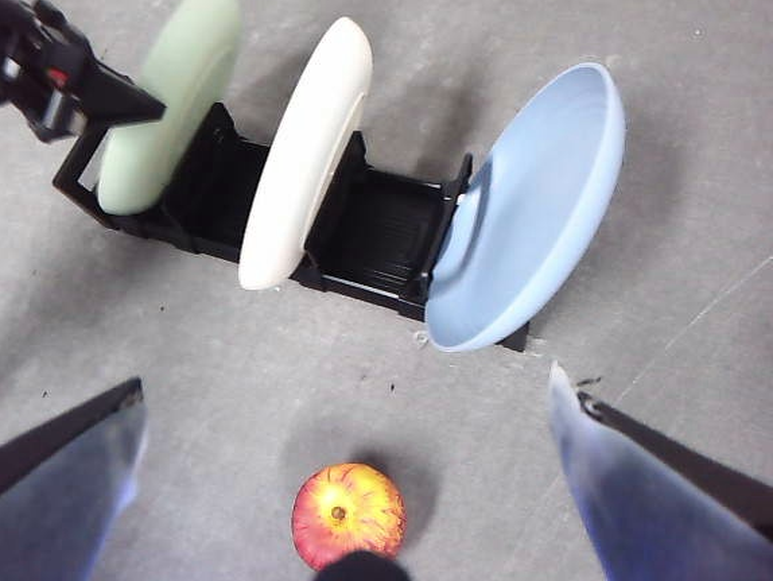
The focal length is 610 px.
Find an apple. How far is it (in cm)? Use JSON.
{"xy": [349, 508], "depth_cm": 37.9}
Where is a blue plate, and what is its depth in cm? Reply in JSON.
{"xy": [532, 209], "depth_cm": 37.7}
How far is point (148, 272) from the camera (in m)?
0.545
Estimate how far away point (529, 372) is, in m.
0.444
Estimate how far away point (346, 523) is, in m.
0.377
